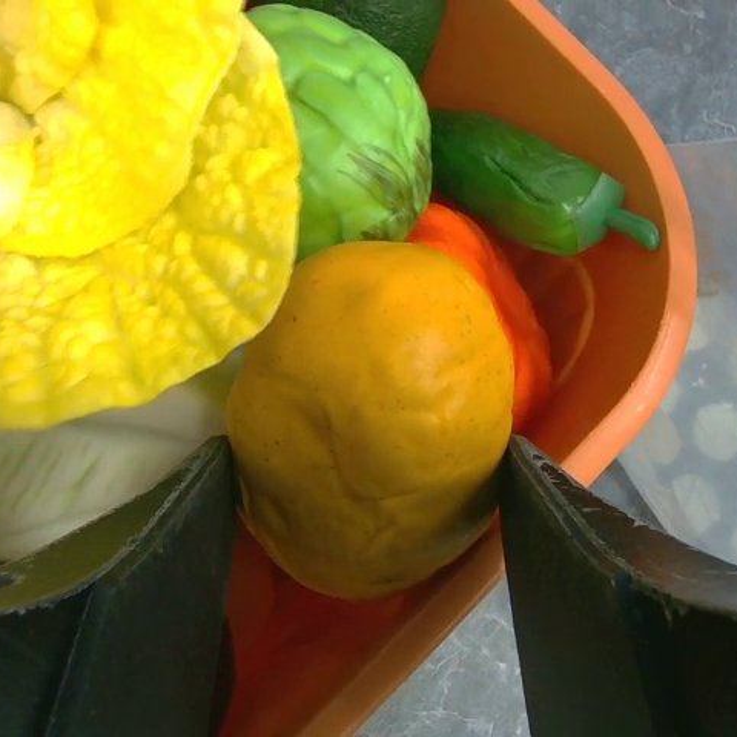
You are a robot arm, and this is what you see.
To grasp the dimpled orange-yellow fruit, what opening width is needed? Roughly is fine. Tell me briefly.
Probably around 53 mm.

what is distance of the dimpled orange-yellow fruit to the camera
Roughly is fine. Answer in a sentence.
The camera is 111 mm from the dimpled orange-yellow fruit.

